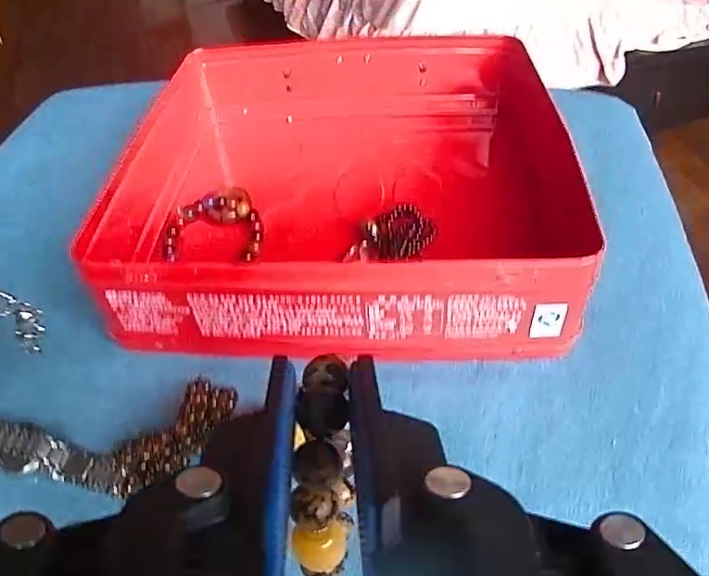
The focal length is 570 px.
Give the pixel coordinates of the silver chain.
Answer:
(0, 325)

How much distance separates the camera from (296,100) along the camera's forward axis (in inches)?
16.56

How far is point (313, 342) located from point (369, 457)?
0.625ft

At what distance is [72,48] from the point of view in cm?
203.7

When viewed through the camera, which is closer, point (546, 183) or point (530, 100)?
point (546, 183)

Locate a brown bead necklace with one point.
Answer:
(171, 436)

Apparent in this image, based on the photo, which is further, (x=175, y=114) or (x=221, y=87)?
(x=221, y=87)

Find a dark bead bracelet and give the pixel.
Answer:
(398, 232)

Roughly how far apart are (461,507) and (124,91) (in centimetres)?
53.9

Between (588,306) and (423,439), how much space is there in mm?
235

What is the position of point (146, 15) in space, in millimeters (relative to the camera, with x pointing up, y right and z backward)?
(1222, -932, -2234)

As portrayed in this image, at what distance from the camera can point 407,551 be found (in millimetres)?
69

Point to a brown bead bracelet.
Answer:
(320, 464)

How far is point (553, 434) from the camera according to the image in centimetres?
24.5

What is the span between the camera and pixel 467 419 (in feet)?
0.834

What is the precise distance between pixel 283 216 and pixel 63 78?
1.957 m

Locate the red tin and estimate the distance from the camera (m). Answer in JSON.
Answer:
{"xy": [338, 316], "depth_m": 0.255}

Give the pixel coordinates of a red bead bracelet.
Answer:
[218, 219]

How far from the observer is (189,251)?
0.338 m

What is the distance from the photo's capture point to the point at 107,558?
5.9 cm

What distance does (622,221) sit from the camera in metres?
0.334

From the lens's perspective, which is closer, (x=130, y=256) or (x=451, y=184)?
(x=130, y=256)

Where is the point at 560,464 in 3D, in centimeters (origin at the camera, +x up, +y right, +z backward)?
(-8.0, 9.2, -23.4)
